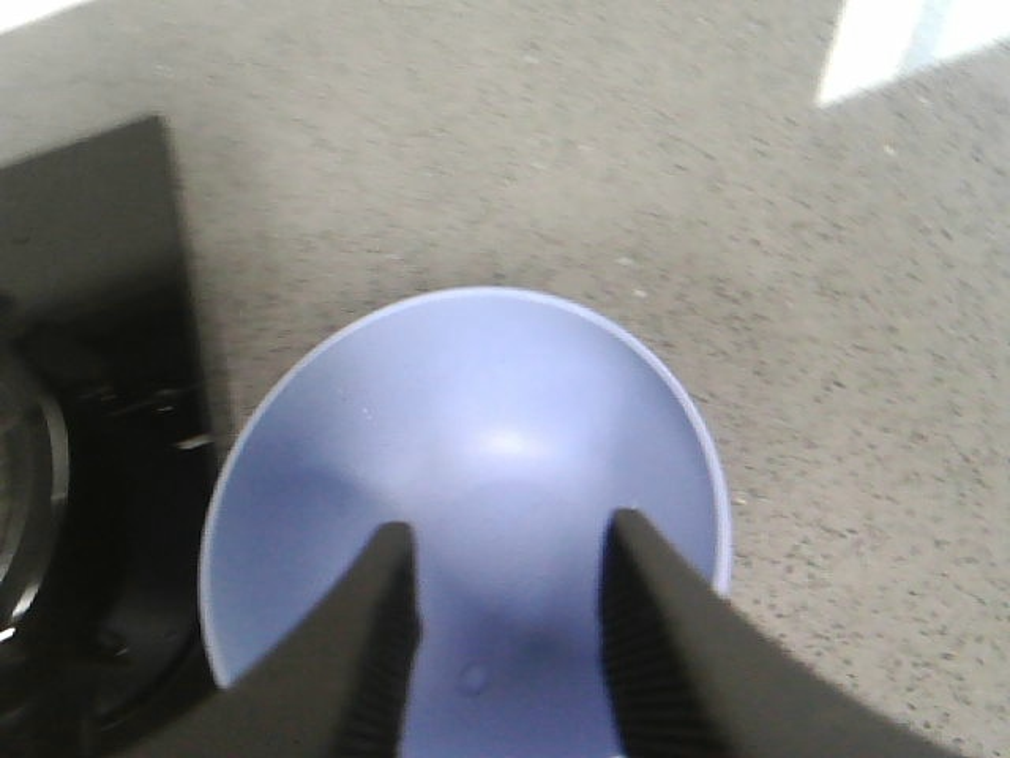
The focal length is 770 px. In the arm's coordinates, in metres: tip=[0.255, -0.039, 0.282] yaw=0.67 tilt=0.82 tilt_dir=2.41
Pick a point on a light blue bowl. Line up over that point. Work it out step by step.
Light blue bowl: at (490, 417)
Spot straight below the gripper: (603, 659)
Error right in the image ≈ -0.033 m
Error up in the image ≈ 0.084 m
Image right, in the arm's axes = (cos(yaw), sin(yaw)) = (cos(0.67), sin(0.67)) = (0.784, 0.621)
Image up, in the arm's axes = (-sin(yaw), cos(yaw)) = (-0.621, 0.784)
Move = error right × image right + error up × image up = -0.033 × (0.784, 0.621) + 0.084 × (-0.621, 0.784) = (-0.078, 0.045) m
Target = tip + move = (0.255, -0.039) + (-0.078, 0.045) = (0.177, 0.006) m
Distance to move = √((-0.078)² + 0.045²) = 0.090 m
Lined up to begin with (within 0.02 m)? 0.090 ≥ 0.02, so no
